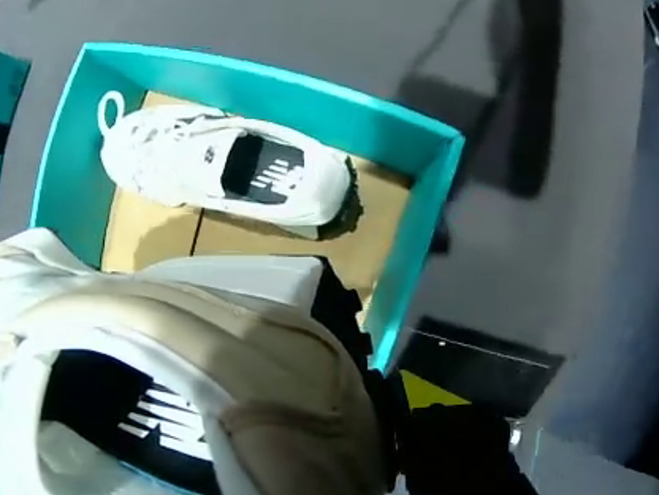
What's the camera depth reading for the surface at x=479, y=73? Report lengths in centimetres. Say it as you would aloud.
Thirty-two centimetres
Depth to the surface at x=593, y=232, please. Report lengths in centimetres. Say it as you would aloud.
Thirty-two centimetres
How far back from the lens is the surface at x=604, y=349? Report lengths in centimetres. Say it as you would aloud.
Thirty-three centimetres
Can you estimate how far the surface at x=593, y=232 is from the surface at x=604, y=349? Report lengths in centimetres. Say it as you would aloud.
Seventeen centimetres
